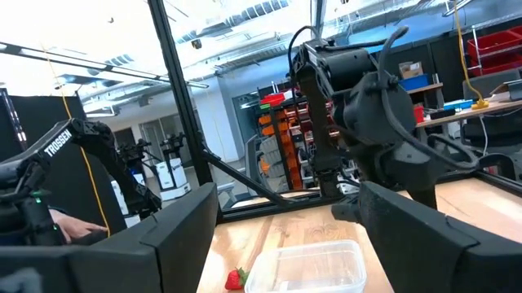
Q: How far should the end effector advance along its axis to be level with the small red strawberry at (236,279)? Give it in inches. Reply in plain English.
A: Depth-wise, along the approach, the small red strawberry at (236,279) lies in front of the fingers by 10.2 in.
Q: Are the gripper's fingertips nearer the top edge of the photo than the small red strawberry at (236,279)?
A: Yes.
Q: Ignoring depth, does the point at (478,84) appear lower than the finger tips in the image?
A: No.
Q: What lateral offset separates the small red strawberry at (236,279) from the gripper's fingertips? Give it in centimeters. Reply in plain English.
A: Seen from the wrist camera, the small red strawberry at (236,279) is offset from the fingertips by 5.5 cm left.
